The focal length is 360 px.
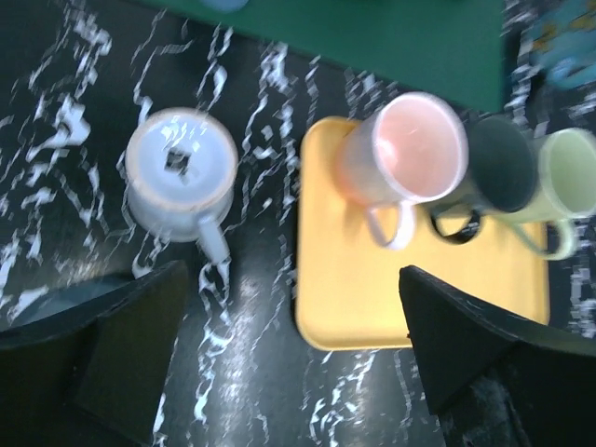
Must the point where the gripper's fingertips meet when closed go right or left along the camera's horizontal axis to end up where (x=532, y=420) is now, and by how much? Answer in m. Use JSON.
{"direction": "right", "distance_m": 0.046}

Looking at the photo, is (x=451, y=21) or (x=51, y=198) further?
(x=451, y=21)

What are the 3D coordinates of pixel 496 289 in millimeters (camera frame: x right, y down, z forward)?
(226, 71, 413)

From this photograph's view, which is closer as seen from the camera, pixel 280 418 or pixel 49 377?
pixel 49 377

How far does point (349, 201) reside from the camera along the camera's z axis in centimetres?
35.7

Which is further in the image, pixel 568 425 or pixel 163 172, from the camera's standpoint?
pixel 163 172

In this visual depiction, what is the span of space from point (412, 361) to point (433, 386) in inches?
11.12

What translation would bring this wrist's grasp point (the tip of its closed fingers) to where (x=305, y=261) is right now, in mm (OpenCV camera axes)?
(8, 13, 192)

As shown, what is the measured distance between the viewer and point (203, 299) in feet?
1.023

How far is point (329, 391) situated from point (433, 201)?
0.208 metres

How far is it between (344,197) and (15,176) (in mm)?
275

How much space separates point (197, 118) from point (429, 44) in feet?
1.061

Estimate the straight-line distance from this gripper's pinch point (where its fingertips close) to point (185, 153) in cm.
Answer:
12.8

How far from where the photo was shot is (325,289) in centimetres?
34.5

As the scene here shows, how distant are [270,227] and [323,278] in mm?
70

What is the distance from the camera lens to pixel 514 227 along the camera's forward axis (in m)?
0.412

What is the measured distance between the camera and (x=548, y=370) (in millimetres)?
63

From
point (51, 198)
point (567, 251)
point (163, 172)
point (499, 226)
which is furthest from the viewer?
point (499, 226)

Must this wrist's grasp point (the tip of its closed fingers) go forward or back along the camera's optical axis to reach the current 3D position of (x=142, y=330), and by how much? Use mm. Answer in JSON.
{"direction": "back", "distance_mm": 44}

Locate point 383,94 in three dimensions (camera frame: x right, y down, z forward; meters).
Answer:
(0.091, -0.144, 0.394)

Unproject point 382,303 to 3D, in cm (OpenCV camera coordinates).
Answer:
(8.3, 7.6, 36.3)

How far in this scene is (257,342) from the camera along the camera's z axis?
32.3 cm

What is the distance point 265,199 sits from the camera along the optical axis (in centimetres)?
33.9

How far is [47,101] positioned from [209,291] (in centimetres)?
20.1

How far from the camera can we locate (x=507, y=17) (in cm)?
47.1

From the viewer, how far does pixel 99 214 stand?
292 mm

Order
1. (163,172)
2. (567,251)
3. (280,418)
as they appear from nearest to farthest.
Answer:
(163,172), (280,418), (567,251)
